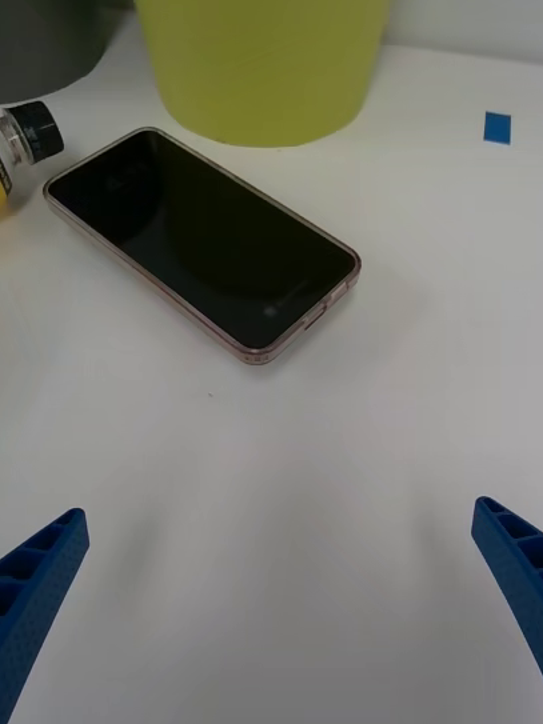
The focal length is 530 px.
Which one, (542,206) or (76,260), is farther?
(542,206)

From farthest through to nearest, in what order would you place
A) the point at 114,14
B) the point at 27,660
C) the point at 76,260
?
the point at 114,14 → the point at 76,260 → the point at 27,660

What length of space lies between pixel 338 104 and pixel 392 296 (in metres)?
0.16

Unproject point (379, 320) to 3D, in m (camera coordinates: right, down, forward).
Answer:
(0.058, -0.022, 0.282)

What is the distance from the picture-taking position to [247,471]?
9.22 inches

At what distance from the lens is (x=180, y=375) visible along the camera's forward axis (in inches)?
10.28

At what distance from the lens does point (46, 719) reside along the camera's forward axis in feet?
0.60

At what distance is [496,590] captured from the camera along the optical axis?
20.8cm

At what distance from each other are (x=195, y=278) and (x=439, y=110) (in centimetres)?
26.7

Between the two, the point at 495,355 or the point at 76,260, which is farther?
the point at 76,260

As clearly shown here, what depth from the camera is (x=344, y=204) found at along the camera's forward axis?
13.10 inches

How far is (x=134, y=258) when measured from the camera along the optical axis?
25.1 cm

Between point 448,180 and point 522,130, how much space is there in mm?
89

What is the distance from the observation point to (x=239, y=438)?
0.24m

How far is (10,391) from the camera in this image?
0.26 meters

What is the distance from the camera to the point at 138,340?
0.27 meters

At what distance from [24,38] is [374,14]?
0.767 ft

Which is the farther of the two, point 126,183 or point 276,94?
point 276,94

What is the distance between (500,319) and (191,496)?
0.618 ft

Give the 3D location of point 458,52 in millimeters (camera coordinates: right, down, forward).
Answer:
(159, -264, 441)

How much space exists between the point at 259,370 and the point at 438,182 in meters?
0.19

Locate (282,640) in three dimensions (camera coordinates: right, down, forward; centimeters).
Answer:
(0.4, 10.6, 19.7)

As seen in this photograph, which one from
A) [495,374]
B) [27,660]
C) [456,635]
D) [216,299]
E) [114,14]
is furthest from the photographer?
[114,14]
